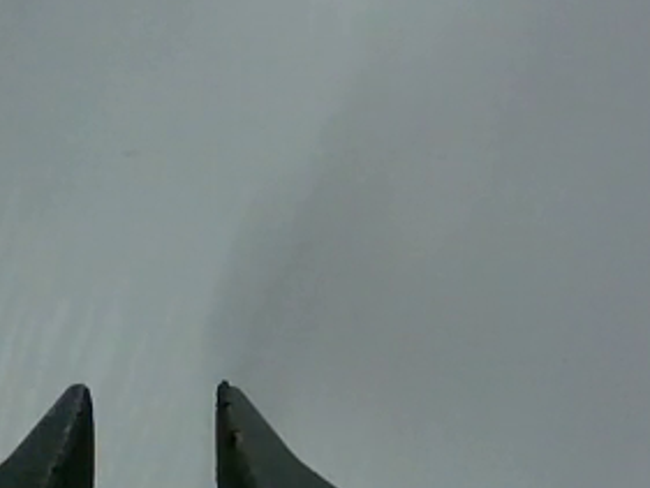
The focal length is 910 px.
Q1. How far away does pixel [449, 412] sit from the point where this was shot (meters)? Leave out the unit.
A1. 0.229

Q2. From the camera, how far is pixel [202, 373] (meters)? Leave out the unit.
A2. 0.214

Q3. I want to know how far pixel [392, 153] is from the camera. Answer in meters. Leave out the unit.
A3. 0.220

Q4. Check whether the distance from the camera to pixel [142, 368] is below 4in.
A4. no

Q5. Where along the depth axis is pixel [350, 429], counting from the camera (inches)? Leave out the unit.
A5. 8.8

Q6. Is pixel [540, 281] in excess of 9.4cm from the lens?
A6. yes

